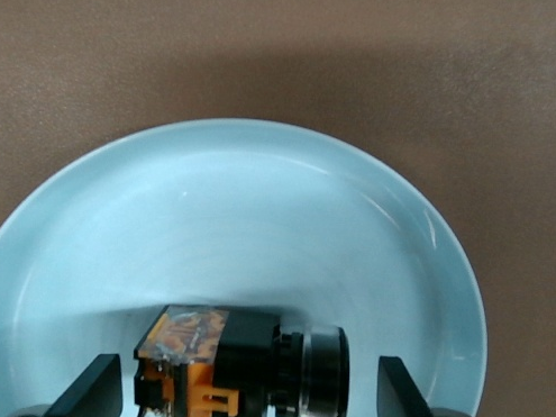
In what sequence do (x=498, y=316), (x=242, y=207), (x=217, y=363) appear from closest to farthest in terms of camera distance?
(x=217, y=363), (x=242, y=207), (x=498, y=316)

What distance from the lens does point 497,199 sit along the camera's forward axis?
0.168 meters

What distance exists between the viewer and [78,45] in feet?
0.471

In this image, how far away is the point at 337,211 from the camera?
0.509 feet

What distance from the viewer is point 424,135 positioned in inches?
6.30

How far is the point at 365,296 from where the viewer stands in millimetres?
166

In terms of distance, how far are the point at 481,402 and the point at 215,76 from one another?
0.176m

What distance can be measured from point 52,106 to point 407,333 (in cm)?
15.4

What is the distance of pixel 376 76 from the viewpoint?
154 millimetres

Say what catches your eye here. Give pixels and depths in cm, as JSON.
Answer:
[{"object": "light blue plate", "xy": [229, 199], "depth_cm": 15.2}, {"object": "orange switch", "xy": [238, 373], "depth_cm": 13.4}]

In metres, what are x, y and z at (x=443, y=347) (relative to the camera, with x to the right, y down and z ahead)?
(0.064, 0.054, 0.167)

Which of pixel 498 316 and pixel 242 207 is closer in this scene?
pixel 242 207

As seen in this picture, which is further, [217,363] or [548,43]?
[548,43]

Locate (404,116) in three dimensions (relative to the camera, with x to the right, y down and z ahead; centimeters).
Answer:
(4.6, -3.3, 15.8)

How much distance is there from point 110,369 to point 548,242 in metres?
0.172

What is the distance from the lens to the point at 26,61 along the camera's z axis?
0.470ft

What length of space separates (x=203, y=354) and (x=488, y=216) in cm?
11.9

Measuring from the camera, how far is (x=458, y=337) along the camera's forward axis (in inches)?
6.43
